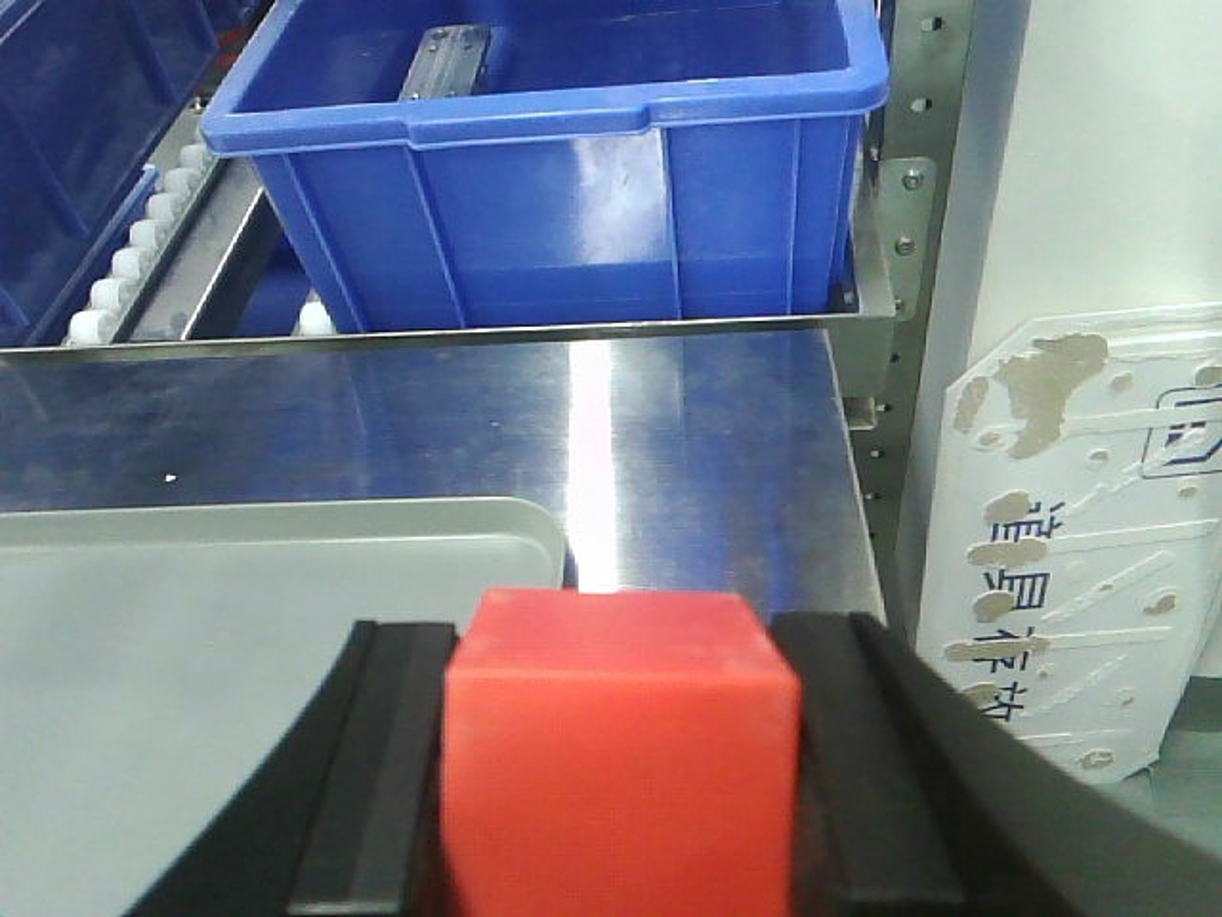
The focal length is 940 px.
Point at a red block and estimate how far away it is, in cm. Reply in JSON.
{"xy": [611, 765], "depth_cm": 8.9}
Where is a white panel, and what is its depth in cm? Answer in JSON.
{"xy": [1089, 533], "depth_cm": 93.3}
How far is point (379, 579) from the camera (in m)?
0.425
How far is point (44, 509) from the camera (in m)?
0.487
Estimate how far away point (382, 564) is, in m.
0.430
